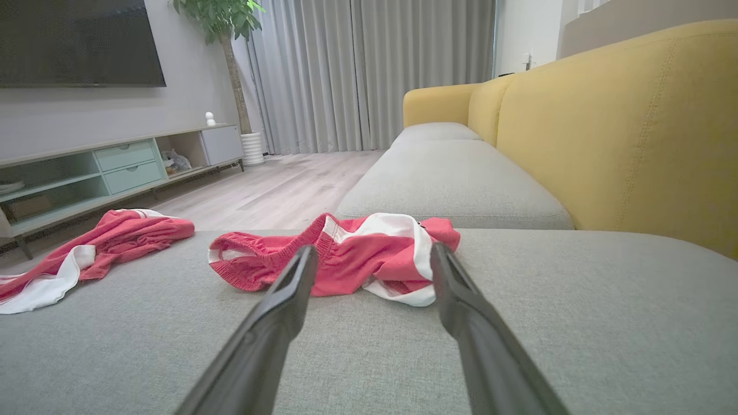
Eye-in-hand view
In this image, the depth of point 294,99 is roughly 3.71 metres.
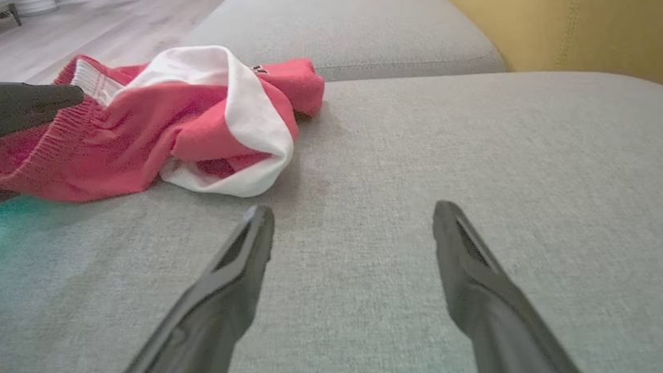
In this image, the depth of point 267,310 is roughly 0.19 metres.
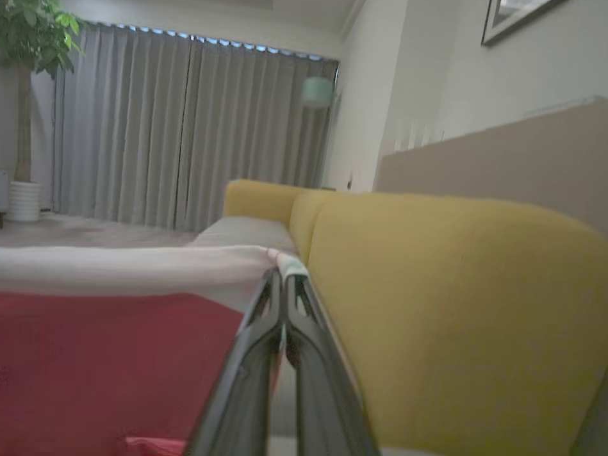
In this image, the depth of point 468,244 is roughly 0.45 metres.
